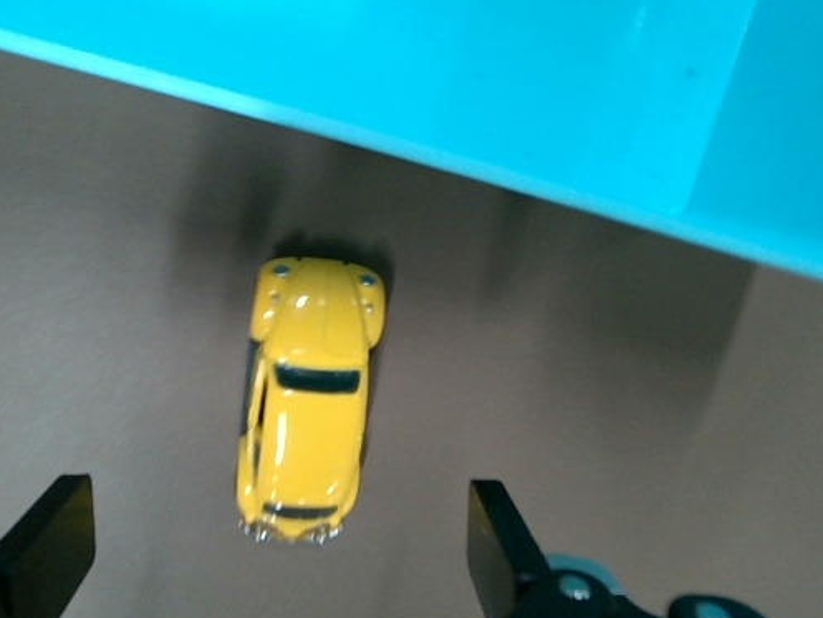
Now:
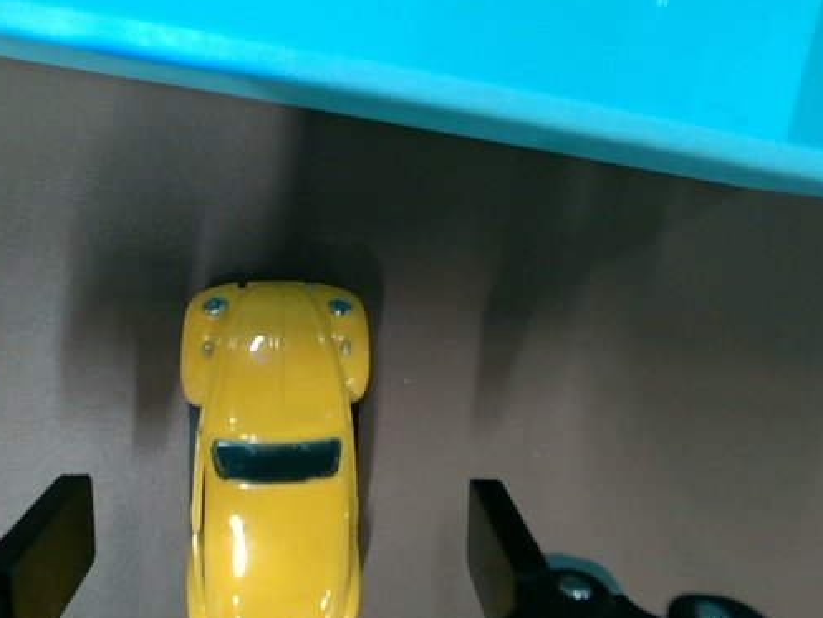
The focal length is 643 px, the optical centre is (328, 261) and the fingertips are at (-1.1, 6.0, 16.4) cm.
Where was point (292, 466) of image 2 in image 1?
[326, 384]
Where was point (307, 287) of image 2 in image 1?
[345, 265]
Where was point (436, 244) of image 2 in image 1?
[436, 244]
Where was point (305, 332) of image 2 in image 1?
[343, 296]
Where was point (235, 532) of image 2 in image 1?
[282, 425]
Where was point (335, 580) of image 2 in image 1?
[344, 469]
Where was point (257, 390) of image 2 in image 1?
[307, 331]
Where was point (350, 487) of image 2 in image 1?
[363, 405]
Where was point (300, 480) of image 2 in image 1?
[331, 393]
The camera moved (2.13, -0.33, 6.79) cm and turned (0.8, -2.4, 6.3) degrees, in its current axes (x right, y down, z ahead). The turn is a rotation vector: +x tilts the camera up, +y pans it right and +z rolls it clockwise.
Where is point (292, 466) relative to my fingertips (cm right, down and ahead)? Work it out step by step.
Same point in image 1: (326, 384)
Lens distortion: small
Corrected for the turn = (326, 384) rotated by (-0.8, 2.4, -6.3) degrees = (367, 391)
Disparity in x = 367 − 292 = 75 px
Pixels from centre = 367 − 328 = 39 px
Depth = (focal length × move right − pixels from centre × move ahead) ÷ disparity = (643 × 2.13 − 39 × 6.79) ÷ 75 = (1369.59 − 264.81) ÷ 75 = 1104.78 ÷ 75 = 14.7 cm
Right of the camera = (x − centre x) × depth ÷ focal length = (292 − 328) × 14.7 ÷ 643 = -0.8 cm
Down from the camera = (y − centre y) × depth ÷ focal length = (466 − 261) × 14.7 ÷ 643 = 4.7 cm
From the fingertips = (right, down, depth) − fingertips = (-0.8, 4.7, 14.7) − (-1.1, 6.0, 16.4) = (0.3, -1.3, -1.7) cm
Between the fingers? maybe
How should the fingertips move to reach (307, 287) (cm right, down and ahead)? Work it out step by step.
Same point in image 1: (345, 265)
Lens distortion: small
Corrected for the turn = (345, 265) rotated by (-0.8, 2.4, -6.3) degrees = (373, 271)
Disparity in x = 373 − 307 = 66 px
Pixels from centre = 373 − 328 = 45 px
Depth = (focal length × move right − pixels from centre × move ahead) ÷ disparity = (643 × 2.13 − 45 × 6.79) ÷ 66 = (1369.59 − 305.55) ÷ 66 = 1064.04 ÷ 66 = 16.1 cm
Right of the camera = (x − centre x) × depth ÷ focal length = (307 − 328) × 16.1 ÷ 643 = -0.5 cm
Down from the camera = (y − centre y) × depth ÷ focal length = (287 − 261) × 16.1 ÷ 643 = 0.7 cm
From the fingertips = (right, down, depth) − fingertips = (-0.5, 0.7, 16.1) − (-1.1, 6.0, 16.4) = (0.6, -5.3, -0.3) cm
Between the fingers? no
